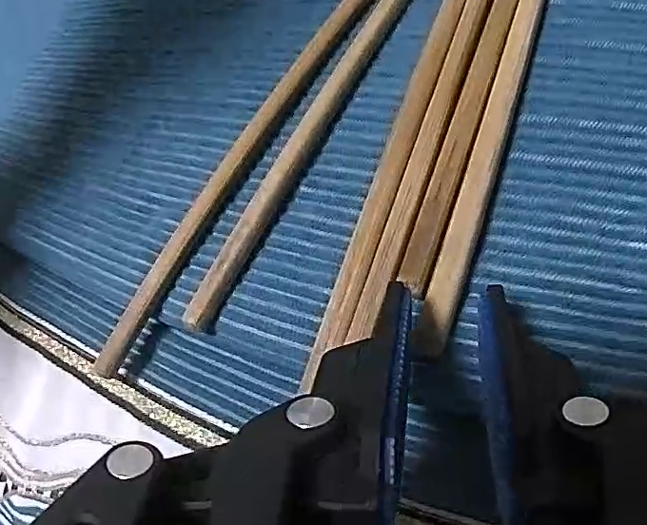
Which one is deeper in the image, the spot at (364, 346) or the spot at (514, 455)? the spot at (364, 346)
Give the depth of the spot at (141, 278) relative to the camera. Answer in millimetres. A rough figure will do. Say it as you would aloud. one hundred eighty-five millimetres
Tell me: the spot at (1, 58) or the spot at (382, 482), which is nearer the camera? the spot at (382, 482)
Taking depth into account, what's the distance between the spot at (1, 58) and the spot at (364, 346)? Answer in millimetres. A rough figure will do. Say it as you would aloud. three hundred ten millimetres
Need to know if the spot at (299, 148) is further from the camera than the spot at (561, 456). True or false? true
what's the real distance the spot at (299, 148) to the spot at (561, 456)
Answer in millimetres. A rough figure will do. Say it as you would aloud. one hundred nineteen millimetres
